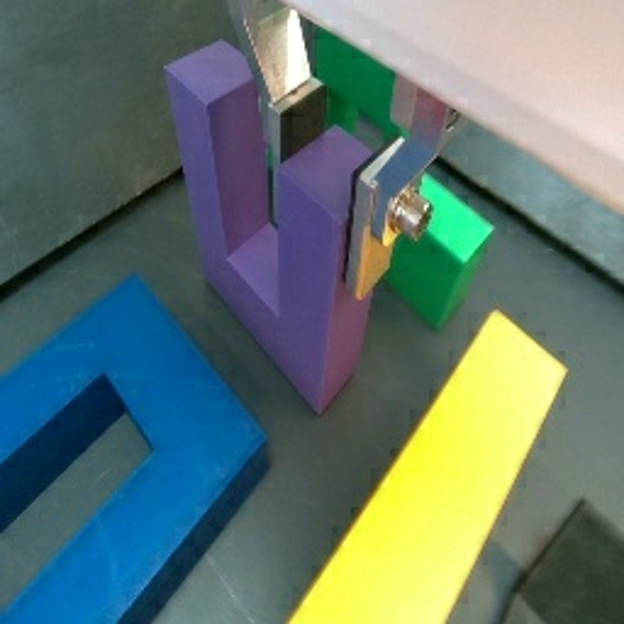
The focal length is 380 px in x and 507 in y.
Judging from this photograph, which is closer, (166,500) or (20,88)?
(166,500)

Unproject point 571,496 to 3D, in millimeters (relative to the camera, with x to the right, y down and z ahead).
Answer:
(131, 67, 186)

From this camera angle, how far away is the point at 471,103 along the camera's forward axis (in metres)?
0.07

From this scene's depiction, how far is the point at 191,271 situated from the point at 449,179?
0.658 feet

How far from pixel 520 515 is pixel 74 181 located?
28.8cm

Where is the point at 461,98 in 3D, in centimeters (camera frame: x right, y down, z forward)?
(2.8, -2.9, 6.8)

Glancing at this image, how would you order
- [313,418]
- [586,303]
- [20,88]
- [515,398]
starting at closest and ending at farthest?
[515,398] < [313,418] < [20,88] < [586,303]

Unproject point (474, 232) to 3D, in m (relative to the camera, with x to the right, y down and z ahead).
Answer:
(0.090, -0.033, 0.203)

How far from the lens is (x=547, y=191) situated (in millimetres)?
265

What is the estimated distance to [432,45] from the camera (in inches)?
2.67

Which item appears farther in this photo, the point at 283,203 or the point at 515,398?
the point at 515,398

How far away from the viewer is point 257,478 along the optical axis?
176 millimetres

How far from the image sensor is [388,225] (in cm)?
11.6

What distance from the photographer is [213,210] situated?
0.19 meters

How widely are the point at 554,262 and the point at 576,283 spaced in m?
0.02

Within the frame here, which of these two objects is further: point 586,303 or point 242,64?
point 586,303

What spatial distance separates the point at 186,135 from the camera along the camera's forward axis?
0.18 m

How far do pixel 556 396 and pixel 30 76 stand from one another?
33.3cm

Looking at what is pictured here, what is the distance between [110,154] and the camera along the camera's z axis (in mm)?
250

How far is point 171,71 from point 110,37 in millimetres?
122

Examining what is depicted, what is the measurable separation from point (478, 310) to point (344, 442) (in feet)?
0.36

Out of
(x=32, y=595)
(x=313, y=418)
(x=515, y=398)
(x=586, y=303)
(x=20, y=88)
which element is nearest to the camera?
(x=32, y=595)

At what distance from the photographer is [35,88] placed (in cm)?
22.4
